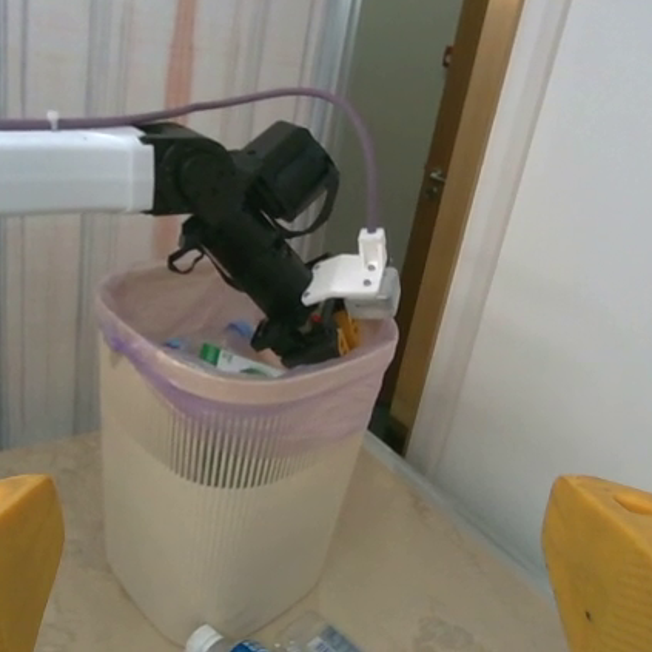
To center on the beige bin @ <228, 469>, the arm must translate left.
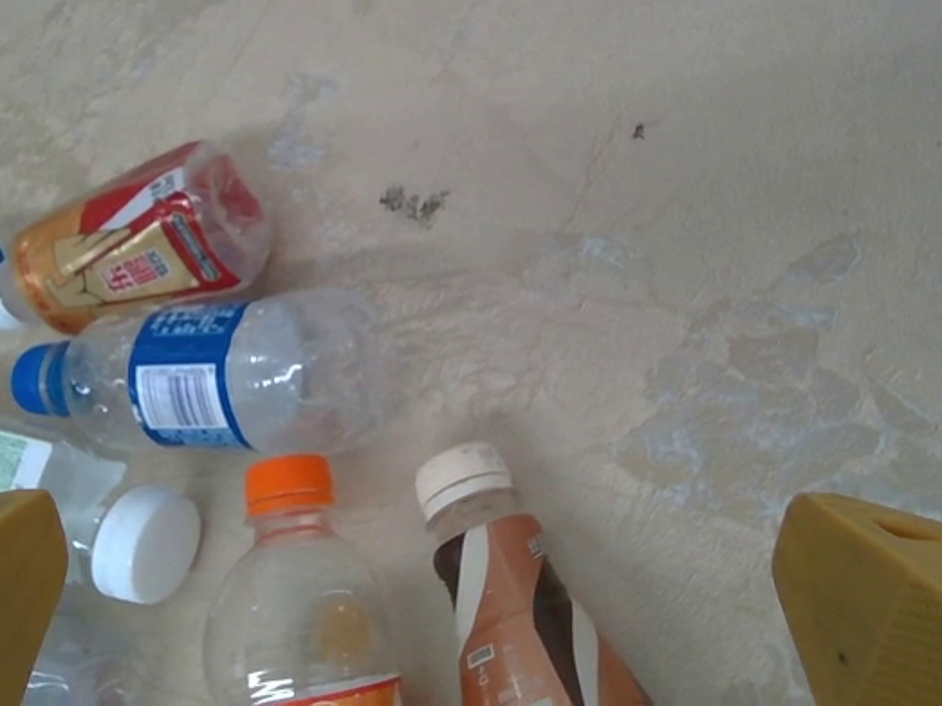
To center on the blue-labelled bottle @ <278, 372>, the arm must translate left.
